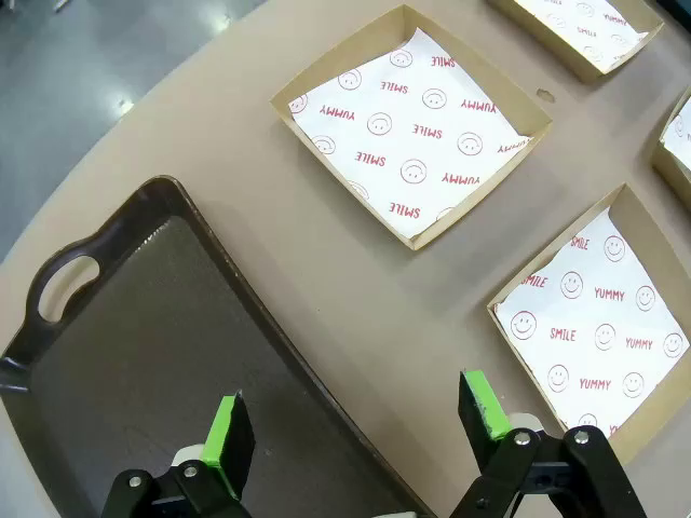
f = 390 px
The z-distance from the camera to the spot at pixel (335, 451) is 23.0 cm.
Straight-line distance, the spot at pixel (56, 283) to the spot at pixel (186, 249): 14.2 cm.
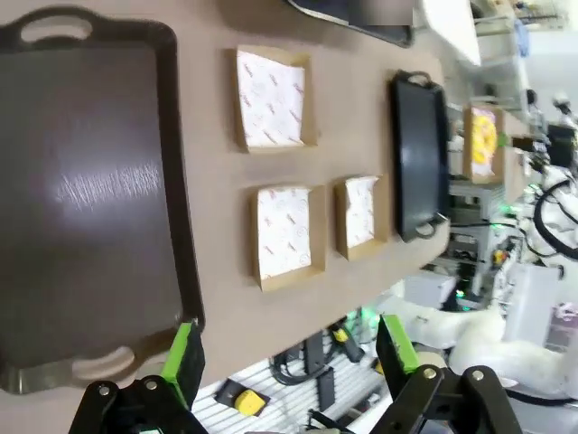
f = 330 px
The z-distance from the camera to the spot at pixel (144, 401) is 8.3 cm.
Straight-line distance, the spot at pixel (144, 401) to the spot at pixel (197, 206): 33.4 cm.
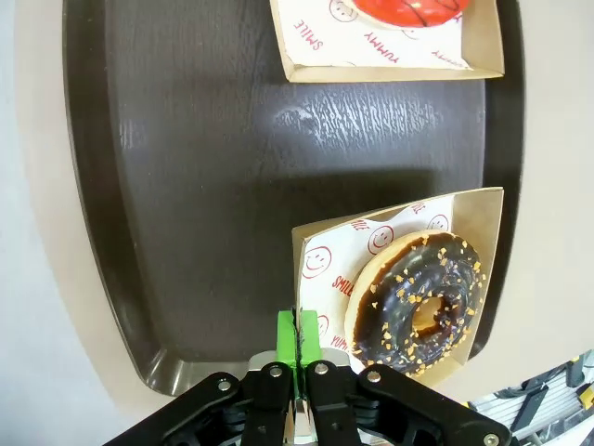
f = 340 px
The z-distance from the camera to the spot at pixel (444, 42) is 17.7 cm.
Straight-line distance, the spot at pixel (432, 108) to the spot at pixel (79, 225): 25.7 cm.
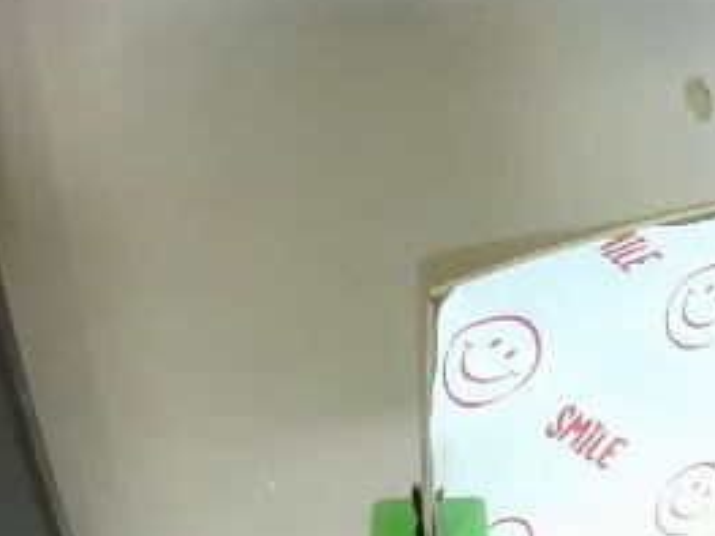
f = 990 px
The z-distance from the camera to the spot at pixel (25, 9) is 31.1 cm.
Straight-line distance, the spot at pixel (324, 243) to the spot at pixel (112, 534): 14.9 cm.
